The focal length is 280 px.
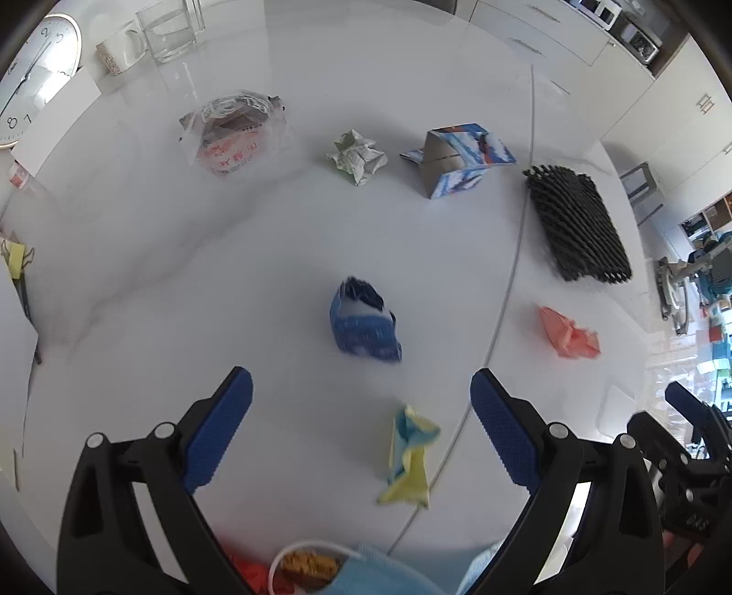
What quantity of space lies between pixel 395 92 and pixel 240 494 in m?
0.378

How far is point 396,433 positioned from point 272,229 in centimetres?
15.5

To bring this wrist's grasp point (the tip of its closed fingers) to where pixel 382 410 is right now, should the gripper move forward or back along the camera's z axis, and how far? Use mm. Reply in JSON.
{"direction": "forward", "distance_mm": 35}

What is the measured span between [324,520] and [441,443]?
95mm

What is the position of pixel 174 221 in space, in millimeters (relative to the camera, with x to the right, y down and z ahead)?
(-146, -60, 181)

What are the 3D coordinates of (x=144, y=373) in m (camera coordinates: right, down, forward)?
(-0.154, 0.053, 0.152)

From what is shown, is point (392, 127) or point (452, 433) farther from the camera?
point (392, 127)

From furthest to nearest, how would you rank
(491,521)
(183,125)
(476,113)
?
(476,113), (183,125), (491,521)

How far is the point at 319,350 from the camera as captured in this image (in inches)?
6.73

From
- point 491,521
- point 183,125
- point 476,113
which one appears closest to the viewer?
point 491,521

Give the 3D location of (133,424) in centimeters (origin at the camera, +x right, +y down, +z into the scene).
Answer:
(-16.7, 9.2, 14.1)

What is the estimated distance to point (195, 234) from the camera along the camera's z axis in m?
0.180

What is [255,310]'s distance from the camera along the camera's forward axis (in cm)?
17.2

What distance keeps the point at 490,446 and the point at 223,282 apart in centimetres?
21.7

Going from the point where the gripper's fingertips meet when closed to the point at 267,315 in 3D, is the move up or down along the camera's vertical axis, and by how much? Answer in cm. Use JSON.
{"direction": "up", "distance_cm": 2.4}

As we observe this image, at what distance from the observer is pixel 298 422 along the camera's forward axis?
0.159m

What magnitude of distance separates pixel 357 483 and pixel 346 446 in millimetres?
28

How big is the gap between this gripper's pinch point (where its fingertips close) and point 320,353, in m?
0.047

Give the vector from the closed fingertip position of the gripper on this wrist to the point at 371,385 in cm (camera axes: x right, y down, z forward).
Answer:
(0.6, 1.8, 3.8)

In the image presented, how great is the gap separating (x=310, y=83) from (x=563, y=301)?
32.5cm

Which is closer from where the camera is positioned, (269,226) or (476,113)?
(269,226)

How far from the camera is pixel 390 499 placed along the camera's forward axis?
0.120 meters

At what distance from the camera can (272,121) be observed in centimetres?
21.3

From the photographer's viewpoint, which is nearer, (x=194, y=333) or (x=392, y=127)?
(x=194, y=333)

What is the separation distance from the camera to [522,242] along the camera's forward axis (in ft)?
0.679

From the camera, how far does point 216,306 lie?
0.170 m

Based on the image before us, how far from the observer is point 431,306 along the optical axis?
185 mm
